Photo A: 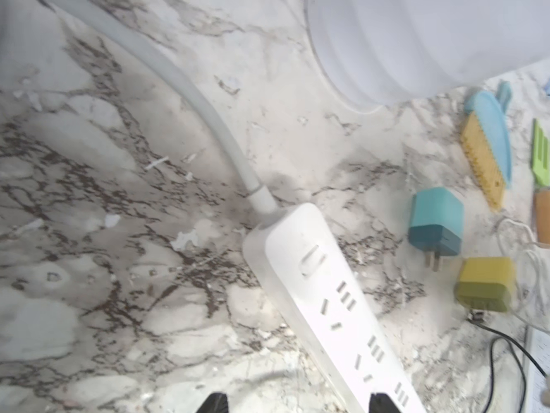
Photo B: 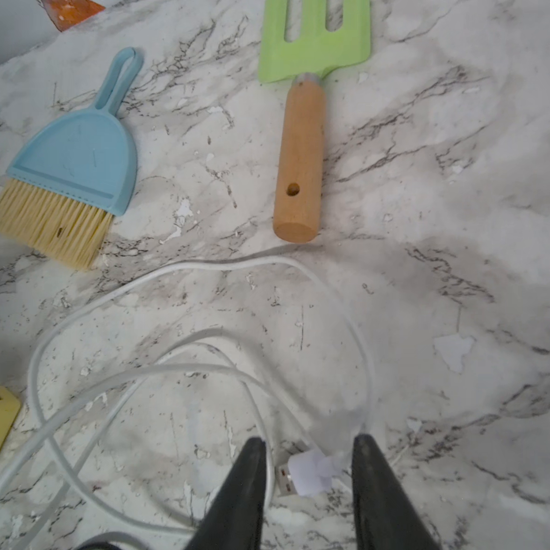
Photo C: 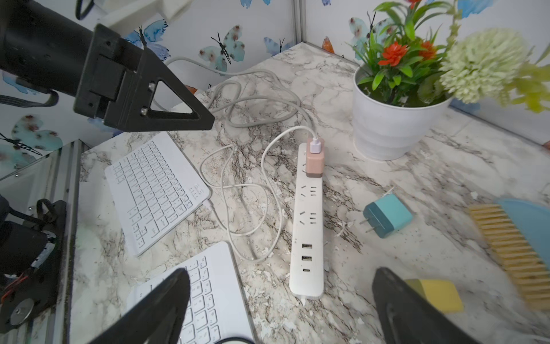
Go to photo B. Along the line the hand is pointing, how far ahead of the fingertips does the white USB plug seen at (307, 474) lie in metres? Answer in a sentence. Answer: The forward distance from the fingertips along the gripper's pointing direction to the white USB plug seen at (307, 474) is 0.022 m.
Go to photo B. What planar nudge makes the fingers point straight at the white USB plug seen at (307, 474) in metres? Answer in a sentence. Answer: To aim the arm at the white USB plug seen at (307, 474), jog it 0.002 m to the right and 0.041 m down.
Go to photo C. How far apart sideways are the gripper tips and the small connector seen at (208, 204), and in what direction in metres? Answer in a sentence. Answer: With respect to the gripper tips, the lateral displacement of the small connector seen at (208, 204) is 0.119 m to the left.
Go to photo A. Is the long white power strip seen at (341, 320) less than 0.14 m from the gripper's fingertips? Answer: yes
